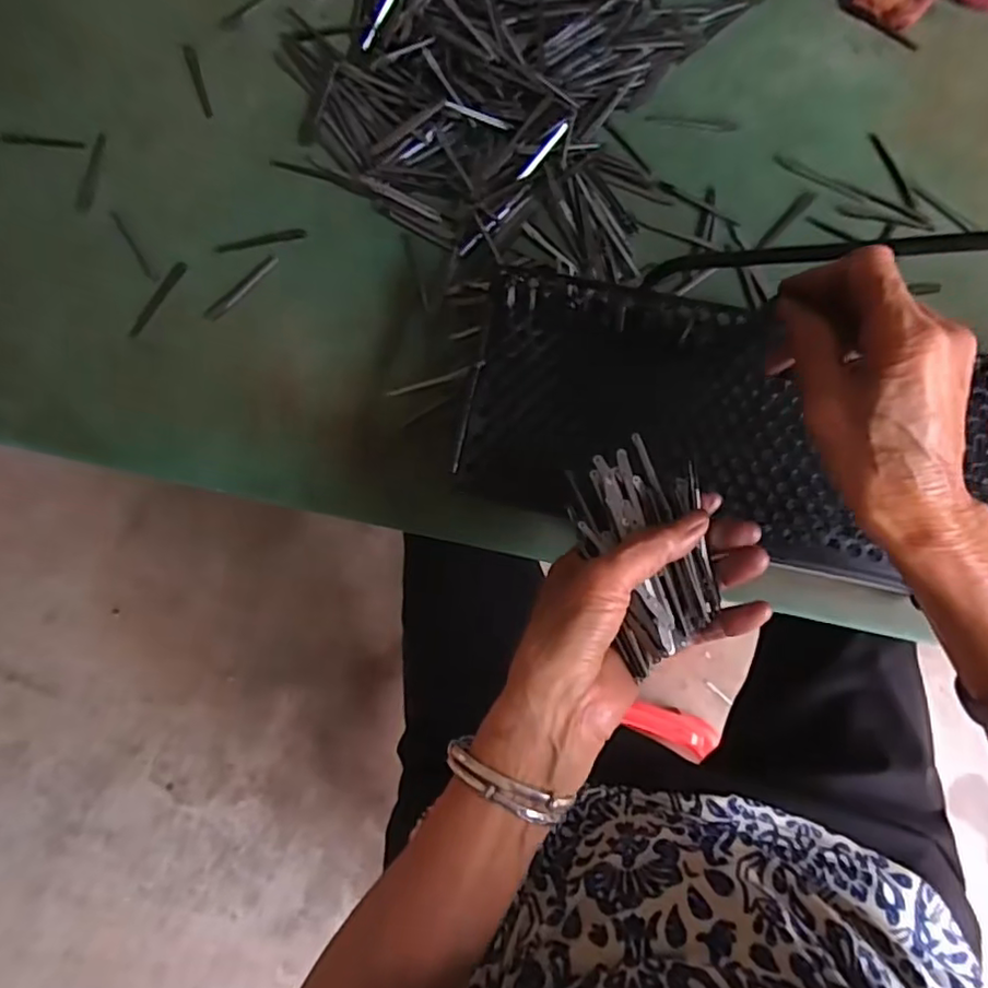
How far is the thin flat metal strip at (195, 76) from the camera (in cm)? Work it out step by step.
Edges: (186, 43), (208, 118)
Physical span ~ 6.1 cm
Apparent span = sqrt((208 - 186)**2 + (118 - 43)**2) = 78 px
Focal length ~ 650 px
Distance = focal length * physical span / apparent span = 650 * 6.1 / 78 = 50.8 cm
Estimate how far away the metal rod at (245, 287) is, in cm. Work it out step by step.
Edges: (206, 319), (277, 256)
Physical span ~ 6.9 cm
Apparent span = sqrt((277 - 206)**2 + (319 - 256)**2) = 95 px
Distance = focal length * physical span / apparent span = 650 * 6.9 / 95 = 47.2 cm
